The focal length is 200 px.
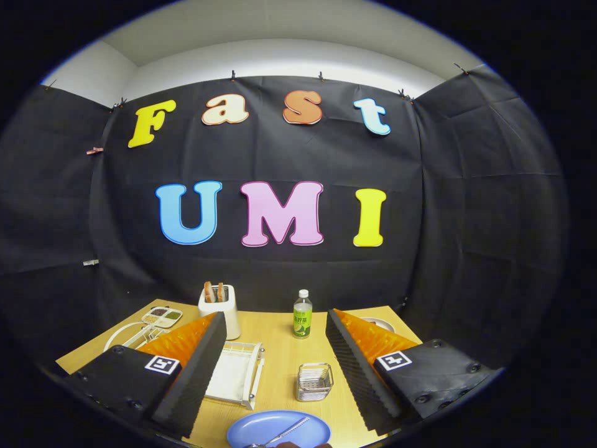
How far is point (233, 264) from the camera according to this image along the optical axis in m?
0.851

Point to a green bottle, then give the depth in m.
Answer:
(302, 314), 0.578 m

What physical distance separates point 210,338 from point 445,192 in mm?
1121

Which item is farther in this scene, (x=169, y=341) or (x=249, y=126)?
(x=249, y=126)

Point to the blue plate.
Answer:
(278,429)

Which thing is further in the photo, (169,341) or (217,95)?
(217,95)

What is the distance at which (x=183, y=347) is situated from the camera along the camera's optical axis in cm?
7.5

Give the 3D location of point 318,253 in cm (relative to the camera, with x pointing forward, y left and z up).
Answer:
(90.0, -9.2, -15.0)

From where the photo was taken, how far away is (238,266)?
85.3 cm

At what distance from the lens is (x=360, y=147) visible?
908 mm

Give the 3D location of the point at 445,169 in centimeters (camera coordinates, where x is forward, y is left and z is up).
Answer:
(81.3, -77.0, 32.8)

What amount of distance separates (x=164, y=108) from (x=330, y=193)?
3.472 ft

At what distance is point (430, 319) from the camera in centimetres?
78.8

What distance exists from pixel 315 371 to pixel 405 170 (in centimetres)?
106.9

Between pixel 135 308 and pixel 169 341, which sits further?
pixel 135 308

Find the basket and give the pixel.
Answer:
[314,381]

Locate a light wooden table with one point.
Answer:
(282, 348)

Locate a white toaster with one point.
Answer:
(219,308)

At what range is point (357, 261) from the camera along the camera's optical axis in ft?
3.044

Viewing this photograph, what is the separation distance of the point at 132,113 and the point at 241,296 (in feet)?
4.554

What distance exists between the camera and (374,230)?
3.059 feet

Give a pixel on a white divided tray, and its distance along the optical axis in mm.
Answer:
[161,317], 613 mm

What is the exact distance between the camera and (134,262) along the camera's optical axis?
2.641ft
